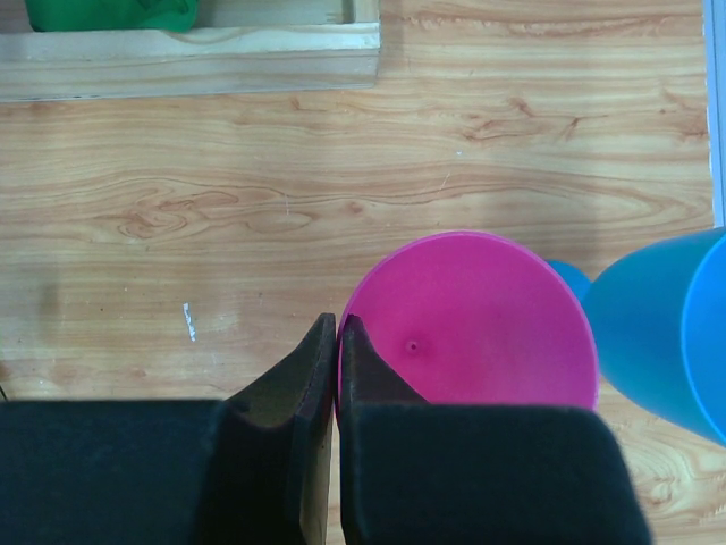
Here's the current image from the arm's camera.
<question>Tell me how far it is between point 585,354 and point 657,384. [m]</question>
<answer>0.044 metres</answer>
<question>Tell me how far it is between point 295,124 and point 629,332. [m]</question>
<answer>0.238 metres</answer>
<question>Tell me how far it is between point 205,234 and point 22,270. [m]</question>
<answer>0.125 metres</answer>
<question>How far into the scene is point 295,124, counting from the camera in m?</question>
<answer>0.307 metres</answer>
<question>Which one is more in the foreground, point 585,354 or point 629,332?</question>
<answer>Point 585,354</answer>
<question>Along the viewing direction, how far away is point 205,234 in m?</question>
<answer>0.301 metres</answer>
<question>Pick the farther one: point 22,270 or point 657,384.</question>
<answer>Point 22,270</answer>
<question>Report the depth value at point 374,116. [m]</question>
<answer>0.310 metres</answer>
